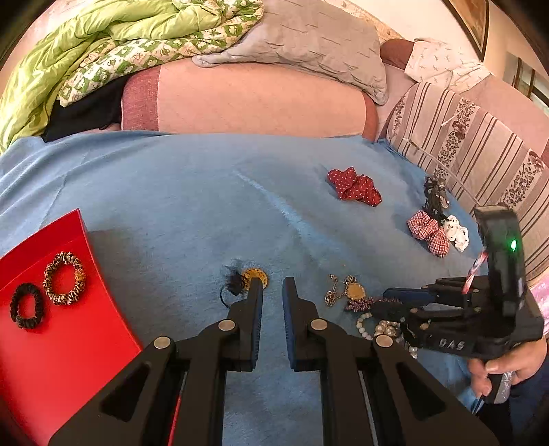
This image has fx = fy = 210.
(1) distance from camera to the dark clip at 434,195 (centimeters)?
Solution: 39.7
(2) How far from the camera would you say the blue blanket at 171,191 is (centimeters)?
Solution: 25.7
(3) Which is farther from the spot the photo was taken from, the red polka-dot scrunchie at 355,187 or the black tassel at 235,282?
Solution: red polka-dot scrunchie
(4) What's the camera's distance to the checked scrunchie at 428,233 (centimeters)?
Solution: 28.5
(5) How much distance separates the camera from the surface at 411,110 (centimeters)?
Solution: 53.0
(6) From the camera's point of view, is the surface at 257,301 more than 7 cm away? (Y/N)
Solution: Y.
